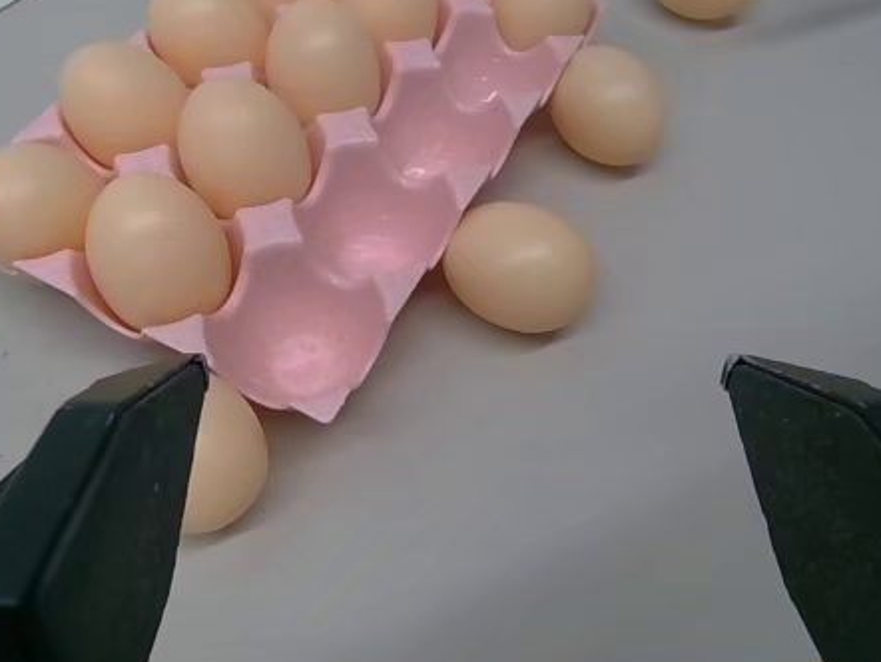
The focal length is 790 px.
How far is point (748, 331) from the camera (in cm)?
25.4
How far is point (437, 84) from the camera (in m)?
0.269
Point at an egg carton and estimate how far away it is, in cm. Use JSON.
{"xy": [333, 260], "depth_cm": 24.0}
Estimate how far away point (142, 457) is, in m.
0.078
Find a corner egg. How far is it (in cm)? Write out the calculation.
Pixel: (120, 94)
Edge pixels: (64, 117), (177, 78)
Apparent span = √((177 − 64)² + (117 − 78)²) = 120 px
Real span ≈ 3.7 cm
Depth = focal length × real span ÷ apparent span = 790 × 3.7 ÷ 120 = 24.4 cm
